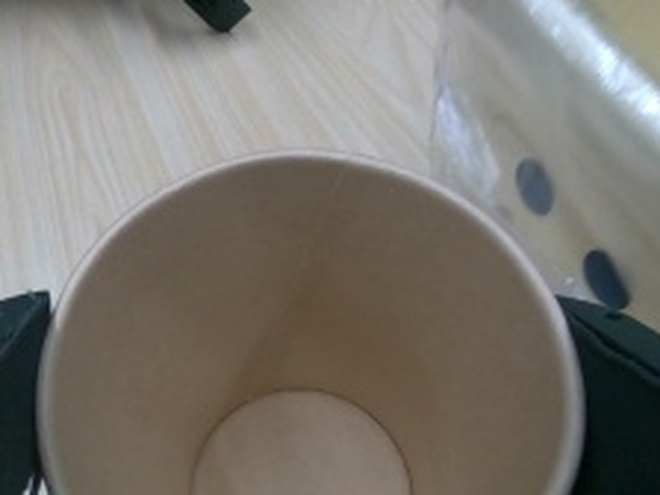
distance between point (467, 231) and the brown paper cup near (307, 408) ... 8.5 cm
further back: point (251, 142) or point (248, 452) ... point (251, 142)
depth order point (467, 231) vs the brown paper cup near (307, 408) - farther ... the brown paper cup near (307, 408)
